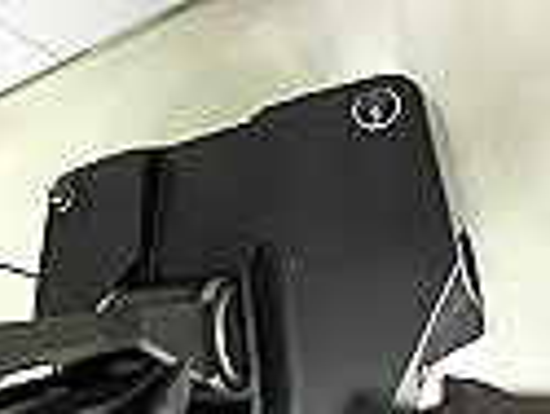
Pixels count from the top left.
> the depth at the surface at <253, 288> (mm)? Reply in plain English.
The camera sees the surface at <253, 288> at a depth of 456 mm.
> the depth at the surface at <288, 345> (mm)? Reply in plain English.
The camera sees the surface at <288, 345> at a depth of 450 mm.
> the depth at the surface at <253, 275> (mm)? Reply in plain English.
The camera sees the surface at <253, 275> at a depth of 461 mm.
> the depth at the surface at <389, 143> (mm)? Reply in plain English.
The camera sees the surface at <389, 143> at a depth of 469 mm.
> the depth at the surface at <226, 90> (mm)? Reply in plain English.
The camera sees the surface at <226, 90> at a depth of 898 mm.
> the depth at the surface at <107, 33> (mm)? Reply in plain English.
The camera sees the surface at <107, 33> at a depth of 910 mm.
